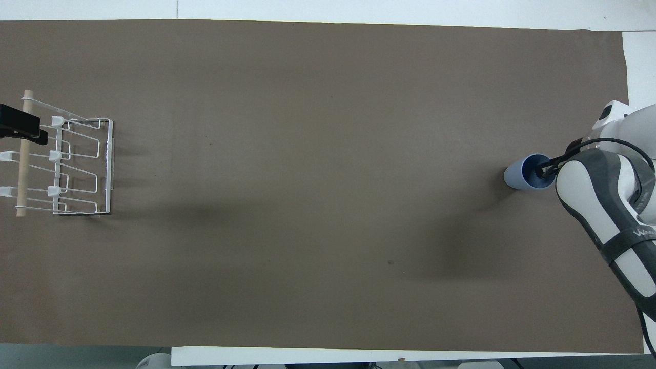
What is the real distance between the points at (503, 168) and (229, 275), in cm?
71.0
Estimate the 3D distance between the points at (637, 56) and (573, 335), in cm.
71.2
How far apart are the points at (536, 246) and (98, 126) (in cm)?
110.2
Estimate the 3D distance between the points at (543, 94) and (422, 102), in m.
0.305
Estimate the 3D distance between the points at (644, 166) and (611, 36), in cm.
61.5
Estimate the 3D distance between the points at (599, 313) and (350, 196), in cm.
64.7
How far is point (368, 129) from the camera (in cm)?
86.7
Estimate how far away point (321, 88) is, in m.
0.876
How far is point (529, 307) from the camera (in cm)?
82.8
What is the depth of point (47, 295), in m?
0.813
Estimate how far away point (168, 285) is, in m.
0.815
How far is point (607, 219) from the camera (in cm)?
45.3
